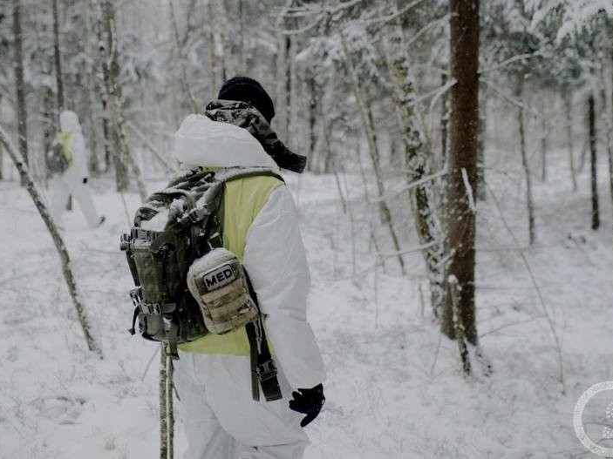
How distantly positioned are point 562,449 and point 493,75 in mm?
8837

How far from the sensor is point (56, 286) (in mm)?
6141

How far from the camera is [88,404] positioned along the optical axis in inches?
143

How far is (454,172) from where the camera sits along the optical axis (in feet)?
15.0

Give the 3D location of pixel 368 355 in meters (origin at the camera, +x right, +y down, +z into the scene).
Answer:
(0.75, 1.54, 5.08)

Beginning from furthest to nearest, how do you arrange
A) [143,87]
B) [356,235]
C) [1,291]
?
[143,87] > [356,235] > [1,291]

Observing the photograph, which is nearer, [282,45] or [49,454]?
[49,454]

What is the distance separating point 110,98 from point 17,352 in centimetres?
439

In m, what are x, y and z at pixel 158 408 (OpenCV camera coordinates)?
(-1.29, 1.57, 3.66)

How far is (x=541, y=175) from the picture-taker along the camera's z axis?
19.5m

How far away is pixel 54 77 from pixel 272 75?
10.00m

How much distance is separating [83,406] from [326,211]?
32.4 ft

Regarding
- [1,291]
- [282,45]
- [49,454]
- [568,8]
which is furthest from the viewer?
[282,45]

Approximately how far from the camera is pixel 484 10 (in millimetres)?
8458

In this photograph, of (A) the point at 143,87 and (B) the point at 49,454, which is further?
(A) the point at 143,87

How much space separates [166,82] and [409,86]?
827 inches

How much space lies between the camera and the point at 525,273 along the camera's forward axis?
32.5ft

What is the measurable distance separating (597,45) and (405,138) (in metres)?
7.65

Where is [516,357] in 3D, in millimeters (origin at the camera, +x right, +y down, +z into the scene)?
(2668, 1627, 5283)

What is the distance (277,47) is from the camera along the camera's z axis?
19.9 metres

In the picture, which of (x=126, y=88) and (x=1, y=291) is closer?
(x=1, y=291)

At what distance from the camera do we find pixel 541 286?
29.1 ft

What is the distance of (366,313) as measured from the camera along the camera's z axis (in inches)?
254
